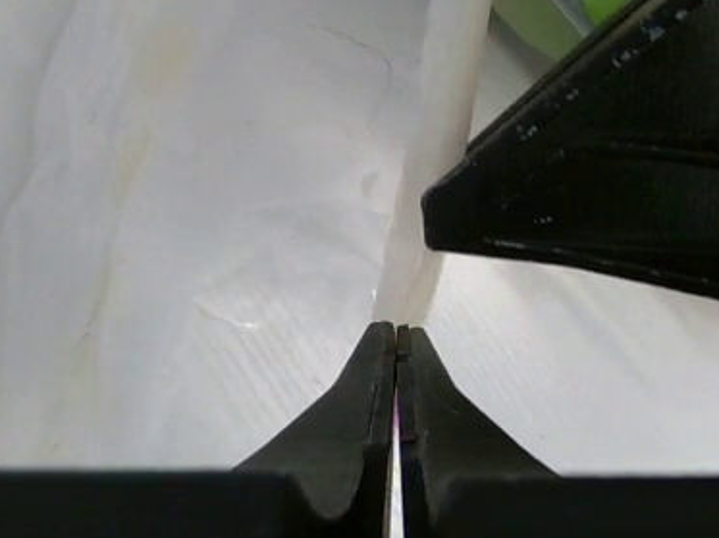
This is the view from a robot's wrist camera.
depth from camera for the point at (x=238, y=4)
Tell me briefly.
The point at (x=238, y=4) appears at a camera distance of 303 mm.
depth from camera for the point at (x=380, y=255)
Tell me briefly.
The point at (x=380, y=255) appears at a camera distance of 314 mm.
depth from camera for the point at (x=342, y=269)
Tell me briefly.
The point at (x=342, y=269) appears at a camera distance of 311 mm.
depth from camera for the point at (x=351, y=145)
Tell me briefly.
The point at (x=351, y=145) appears at a camera distance of 314 mm.
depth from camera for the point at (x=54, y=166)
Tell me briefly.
The point at (x=54, y=166) appears at a camera distance of 279 mm.
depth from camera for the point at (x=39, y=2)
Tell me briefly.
The point at (x=39, y=2) appears at a camera distance of 279 mm.
